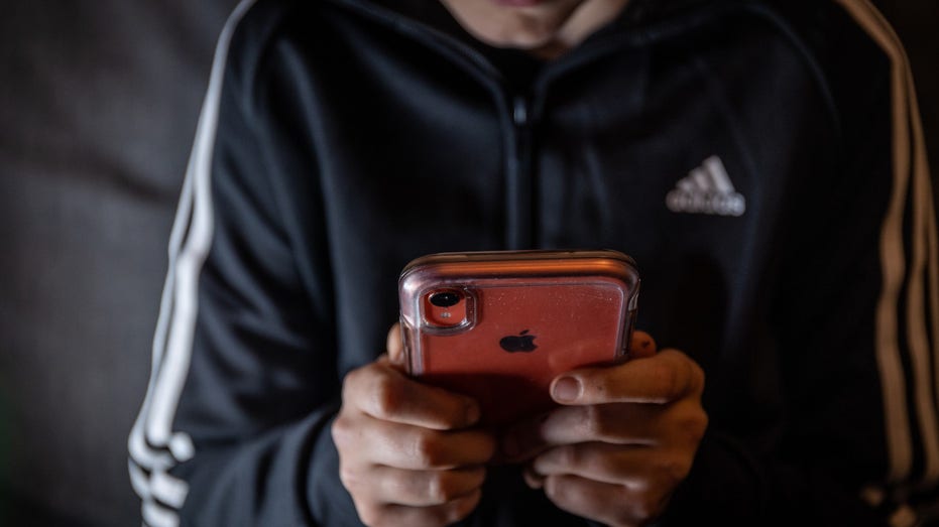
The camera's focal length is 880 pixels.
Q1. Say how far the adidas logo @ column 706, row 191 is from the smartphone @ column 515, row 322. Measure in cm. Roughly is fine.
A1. Best guess: 16 centimeters.

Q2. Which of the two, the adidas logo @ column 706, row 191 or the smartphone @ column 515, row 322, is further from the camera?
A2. The adidas logo is deeper.

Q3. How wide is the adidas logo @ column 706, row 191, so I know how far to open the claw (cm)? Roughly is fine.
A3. 4 centimeters or so.

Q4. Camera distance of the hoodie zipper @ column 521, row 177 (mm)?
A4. 433 millimeters.

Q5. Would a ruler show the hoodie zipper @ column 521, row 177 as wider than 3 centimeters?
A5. No

